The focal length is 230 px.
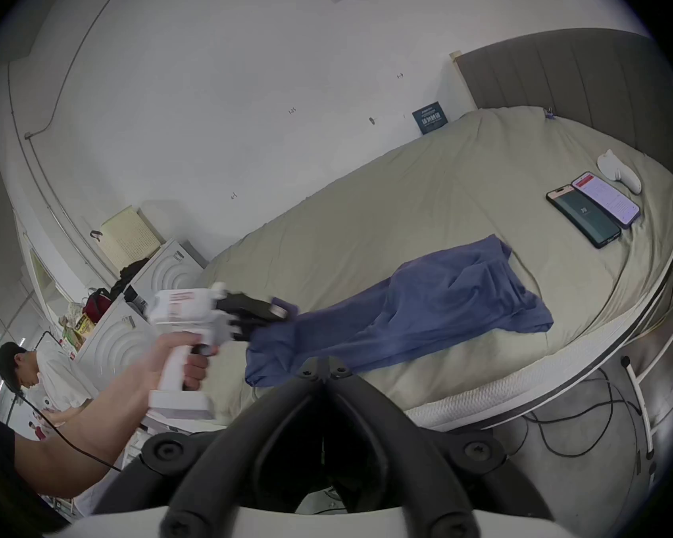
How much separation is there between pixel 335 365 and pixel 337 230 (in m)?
0.59

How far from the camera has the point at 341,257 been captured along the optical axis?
0.56 meters

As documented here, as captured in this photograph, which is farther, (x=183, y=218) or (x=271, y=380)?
(x=183, y=218)

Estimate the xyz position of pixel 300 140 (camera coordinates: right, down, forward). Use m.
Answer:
(-0.192, -0.725, 1.129)

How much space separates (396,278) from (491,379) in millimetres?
189

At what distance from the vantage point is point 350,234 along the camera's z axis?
0.61m

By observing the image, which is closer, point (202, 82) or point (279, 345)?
point (279, 345)

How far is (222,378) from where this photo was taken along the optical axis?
443 millimetres

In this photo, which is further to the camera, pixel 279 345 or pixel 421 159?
pixel 421 159

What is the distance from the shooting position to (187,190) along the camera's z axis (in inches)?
51.55

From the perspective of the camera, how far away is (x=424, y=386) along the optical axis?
0.24 m

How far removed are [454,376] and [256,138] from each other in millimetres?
1396

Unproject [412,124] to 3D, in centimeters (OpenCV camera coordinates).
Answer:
(43.2, -79.4, 104.1)

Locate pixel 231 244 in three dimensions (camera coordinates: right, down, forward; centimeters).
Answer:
(-79.0, -18.8, 157.7)

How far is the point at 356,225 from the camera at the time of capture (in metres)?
0.63

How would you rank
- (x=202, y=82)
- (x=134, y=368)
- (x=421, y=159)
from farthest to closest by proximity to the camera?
(x=202, y=82) > (x=421, y=159) > (x=134, y=368)

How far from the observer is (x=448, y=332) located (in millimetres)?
250

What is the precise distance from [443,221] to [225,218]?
1.46m

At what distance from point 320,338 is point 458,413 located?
0.24m

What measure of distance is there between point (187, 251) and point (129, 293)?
2.366ft

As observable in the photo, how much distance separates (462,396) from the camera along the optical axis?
21.9 centimetres

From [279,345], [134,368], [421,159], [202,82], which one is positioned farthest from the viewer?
[202,82]

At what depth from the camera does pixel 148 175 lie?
1214 mm
